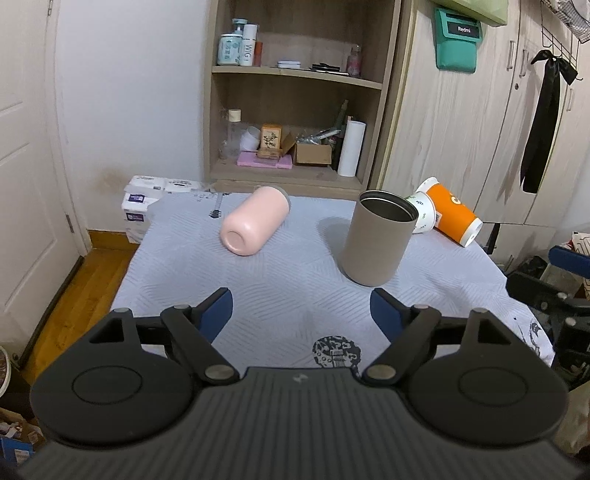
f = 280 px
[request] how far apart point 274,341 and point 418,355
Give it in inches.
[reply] around 8.3 inches
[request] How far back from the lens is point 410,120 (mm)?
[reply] around 654 millimeters
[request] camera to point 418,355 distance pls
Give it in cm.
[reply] around 6.6 centimeters
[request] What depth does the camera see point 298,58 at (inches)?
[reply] around 33.0 inches
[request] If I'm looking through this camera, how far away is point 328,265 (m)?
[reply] around 0.366 meters
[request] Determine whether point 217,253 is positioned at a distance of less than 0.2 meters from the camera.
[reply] no
